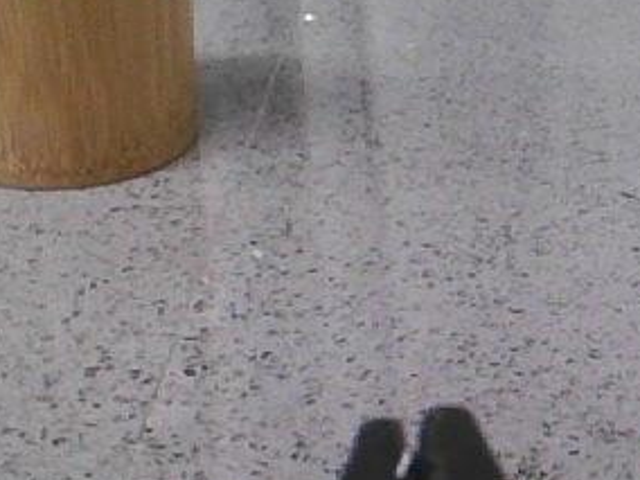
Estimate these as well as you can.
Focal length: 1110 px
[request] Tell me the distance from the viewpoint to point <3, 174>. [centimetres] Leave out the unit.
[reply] 33.8
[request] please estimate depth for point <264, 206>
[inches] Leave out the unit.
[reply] 13.0
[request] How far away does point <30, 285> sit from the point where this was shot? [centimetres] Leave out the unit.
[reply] 29.4
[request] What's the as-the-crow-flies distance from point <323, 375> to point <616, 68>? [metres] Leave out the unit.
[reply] 0.229
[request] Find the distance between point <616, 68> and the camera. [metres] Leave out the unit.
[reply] 0.430
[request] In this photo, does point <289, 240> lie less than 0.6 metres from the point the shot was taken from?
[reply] Yep.
